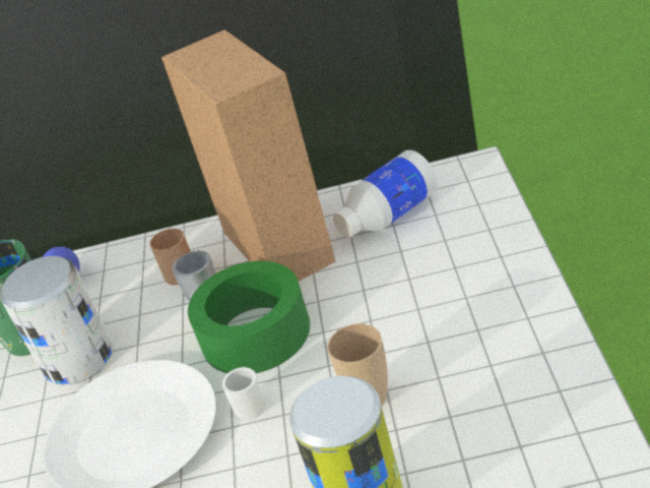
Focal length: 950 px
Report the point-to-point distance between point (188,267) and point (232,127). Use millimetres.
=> 205 millimeters
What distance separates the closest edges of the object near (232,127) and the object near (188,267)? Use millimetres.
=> 39 millimeters
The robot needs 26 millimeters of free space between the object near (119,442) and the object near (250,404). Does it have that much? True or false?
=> false
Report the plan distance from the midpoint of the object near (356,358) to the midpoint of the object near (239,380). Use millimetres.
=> 110 millimeters
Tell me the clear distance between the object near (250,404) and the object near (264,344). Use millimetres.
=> 28 millimeters
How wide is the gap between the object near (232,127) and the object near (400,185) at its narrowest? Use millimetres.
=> 20 millimeters
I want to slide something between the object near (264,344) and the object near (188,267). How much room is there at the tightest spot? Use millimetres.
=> 29 millimeters
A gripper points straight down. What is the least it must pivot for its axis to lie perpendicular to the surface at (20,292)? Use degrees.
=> 0°
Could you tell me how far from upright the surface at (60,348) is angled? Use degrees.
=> 0°
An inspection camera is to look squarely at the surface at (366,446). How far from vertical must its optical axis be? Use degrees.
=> 90°
